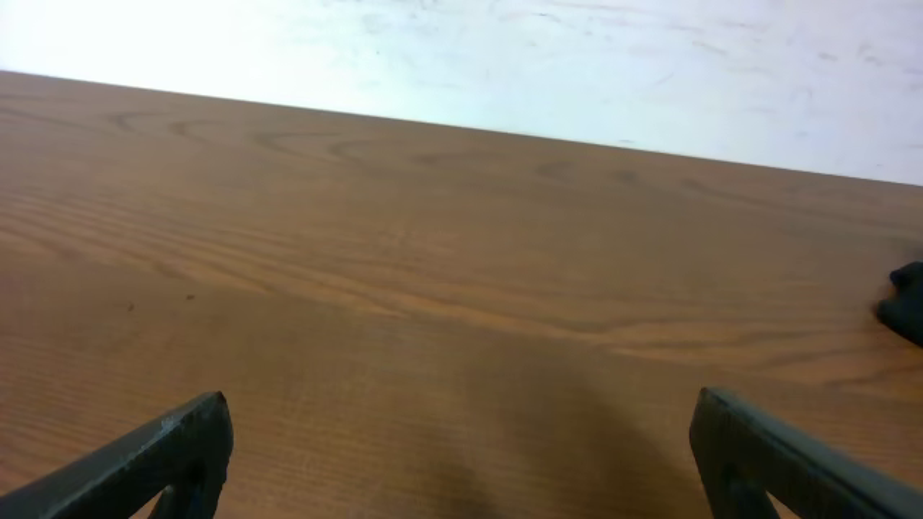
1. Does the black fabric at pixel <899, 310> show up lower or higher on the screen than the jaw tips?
higher
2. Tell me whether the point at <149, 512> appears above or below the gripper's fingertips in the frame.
below
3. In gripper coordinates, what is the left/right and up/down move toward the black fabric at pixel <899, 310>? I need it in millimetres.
right by 338 / down by 114
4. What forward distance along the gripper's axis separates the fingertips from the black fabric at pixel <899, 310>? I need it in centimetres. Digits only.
23.8
